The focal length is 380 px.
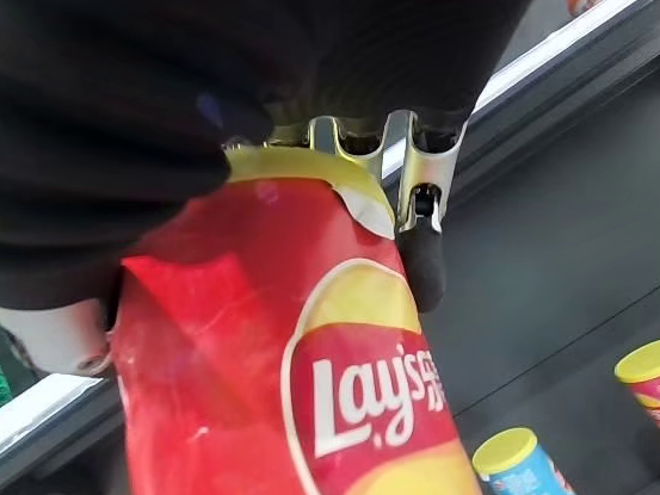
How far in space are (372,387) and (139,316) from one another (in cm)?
4.9

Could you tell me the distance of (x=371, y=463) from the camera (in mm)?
61

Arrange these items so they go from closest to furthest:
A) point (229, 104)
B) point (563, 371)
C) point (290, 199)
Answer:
point (229, 104) → point (290, 199) → point (563, 371)

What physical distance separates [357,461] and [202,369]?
32 mm

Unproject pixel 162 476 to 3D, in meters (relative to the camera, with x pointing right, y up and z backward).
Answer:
(-0.030, -0.041, -0.063)

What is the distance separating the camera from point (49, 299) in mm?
66

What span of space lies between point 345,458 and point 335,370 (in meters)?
0.01

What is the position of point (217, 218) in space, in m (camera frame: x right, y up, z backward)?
(-0.024, 0.006, -0.079)

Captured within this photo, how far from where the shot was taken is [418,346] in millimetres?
82

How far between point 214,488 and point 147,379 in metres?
0.03

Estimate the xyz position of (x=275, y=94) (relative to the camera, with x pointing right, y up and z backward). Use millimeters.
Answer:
(-9, 25, -64)

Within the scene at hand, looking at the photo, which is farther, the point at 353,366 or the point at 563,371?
the point at 563,371

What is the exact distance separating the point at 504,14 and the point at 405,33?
16 mm

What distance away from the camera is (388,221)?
3.86 inches

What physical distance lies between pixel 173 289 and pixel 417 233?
0.09 meters

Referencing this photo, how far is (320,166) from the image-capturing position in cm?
8.9

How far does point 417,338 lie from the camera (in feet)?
0.27

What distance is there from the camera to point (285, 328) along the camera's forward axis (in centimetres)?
6.9

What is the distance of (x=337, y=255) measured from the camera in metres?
0.08

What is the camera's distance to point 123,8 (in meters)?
0.04

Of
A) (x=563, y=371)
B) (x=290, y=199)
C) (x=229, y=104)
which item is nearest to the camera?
(x=229, y=104)
